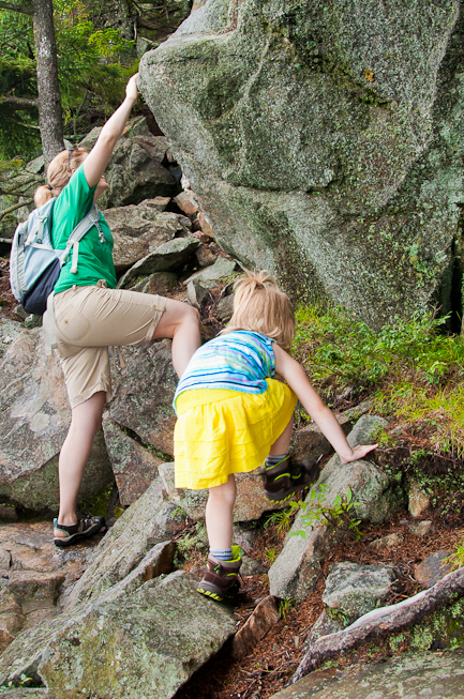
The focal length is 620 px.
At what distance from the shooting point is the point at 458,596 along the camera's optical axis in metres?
3.05

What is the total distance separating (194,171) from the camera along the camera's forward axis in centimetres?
658

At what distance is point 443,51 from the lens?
466 centimetres

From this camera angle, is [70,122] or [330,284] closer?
[330,284]

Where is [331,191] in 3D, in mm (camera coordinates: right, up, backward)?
(918, 1465, -5592)

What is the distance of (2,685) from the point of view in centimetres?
396

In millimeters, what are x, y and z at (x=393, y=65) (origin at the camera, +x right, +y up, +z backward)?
(1342, 2352, -4934)

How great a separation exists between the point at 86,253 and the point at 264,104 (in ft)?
7.17

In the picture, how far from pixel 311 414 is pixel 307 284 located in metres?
2.59

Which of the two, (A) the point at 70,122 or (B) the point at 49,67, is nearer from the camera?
(B) the point at 49,67

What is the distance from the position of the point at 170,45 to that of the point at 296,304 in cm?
293

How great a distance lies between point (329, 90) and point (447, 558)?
154 inches

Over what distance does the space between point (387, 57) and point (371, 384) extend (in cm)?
271

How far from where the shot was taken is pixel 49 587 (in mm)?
5573

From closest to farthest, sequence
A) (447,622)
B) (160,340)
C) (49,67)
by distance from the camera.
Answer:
(447,622) → (160,340) → (49,67)

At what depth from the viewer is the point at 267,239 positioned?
6.36 metres

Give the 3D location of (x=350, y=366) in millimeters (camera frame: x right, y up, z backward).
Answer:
(966, -128, -5089)

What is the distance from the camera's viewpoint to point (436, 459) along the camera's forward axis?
153 inches

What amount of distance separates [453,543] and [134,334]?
9.43 feet

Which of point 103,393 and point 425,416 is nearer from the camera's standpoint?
point 425,416

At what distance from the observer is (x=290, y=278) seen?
6393 millimetres

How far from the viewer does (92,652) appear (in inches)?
141

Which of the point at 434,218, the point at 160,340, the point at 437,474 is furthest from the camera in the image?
the point at 160,340
